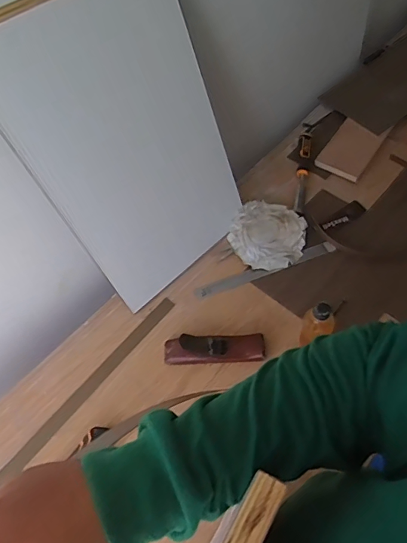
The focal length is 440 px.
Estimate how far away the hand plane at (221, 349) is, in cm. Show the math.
Edges: (164, 349), (266, 349)
Physical size ≈ 19.7 cm
Apparent size = 266 - 164 = 102 px
Depth = focal length · physical size / apparent size = 440 · 19.7 / 102 = 85.0 cm
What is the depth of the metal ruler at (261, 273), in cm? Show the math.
Edges: (195, 295), (333, 246)
Physical size ≈ 32.1 cm
Apparent size = √((333 - 195)² + (295 - 246)²) = 146 px
Depth = focal length · physical size / apparent size = 440 · 32.1 / 146 = 96.7 cm
